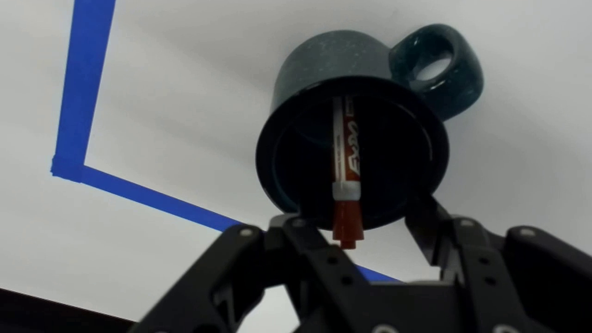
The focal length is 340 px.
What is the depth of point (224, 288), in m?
0.09
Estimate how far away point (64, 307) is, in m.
0.75
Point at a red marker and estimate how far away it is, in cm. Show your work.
Position in the image: (346, 157)
Edge pixels: (334, 173), (360, 172)
Span in pixels = sqrt((360 - 334)**2 + (173 - 172)**2) = 26 px
Physical span ~ 1.5 cm
Depth = focal length * physical span / span in pixels = 340 * 1.5 / 26 = 19.6 cm
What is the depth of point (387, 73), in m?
0.17
